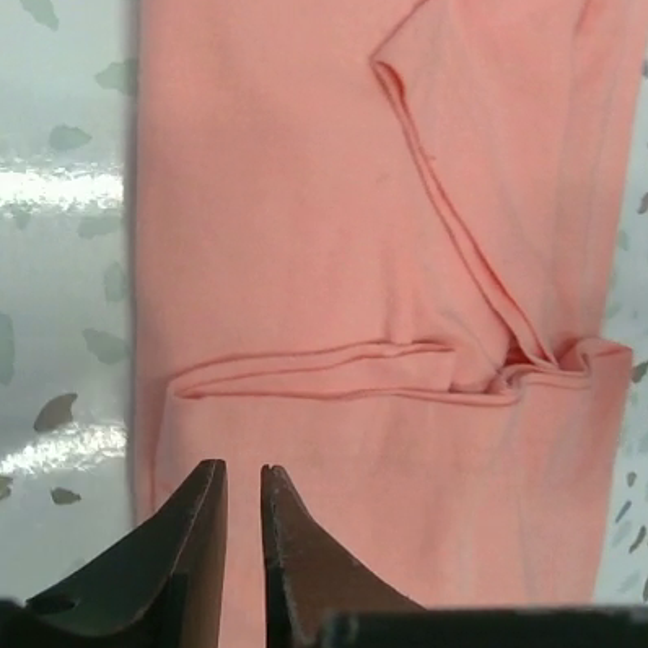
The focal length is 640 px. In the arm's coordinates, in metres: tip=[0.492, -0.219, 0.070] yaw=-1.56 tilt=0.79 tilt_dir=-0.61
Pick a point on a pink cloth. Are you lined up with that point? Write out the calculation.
Pink cloth: pixel (381, 155)
Going straight down, the gripper lands at: (165, 419)
Offset right in the picture ≈ 0.075 m
Offset up in the picture ≈ 0.079 m
Picture right, in the arm's axes = (cos(yaw), sin(yaw)) = (cos(-1.56), sin(-1.56)) = (0.011, -1.000)
Picture up, in the arm's axes = (-sin(yaw), cos(yaw)) = (1.000, 0.011)
Move = offset right * picture right + offset up * picture up = 0.075 * (0.011, -1.000) + 0.079 * (1.000, 0.011) = (0.080, -0.074) m
Goal = tip + move = (0.492, -0.219) + (0.080, -0.074) = (0.572, -0.293) m
Length of the move = sqrt(0.080^2 + (-0.074)^2) = 0.109 m
Lined up (within 0.02 m)? 0.109 >= 0.02, so no
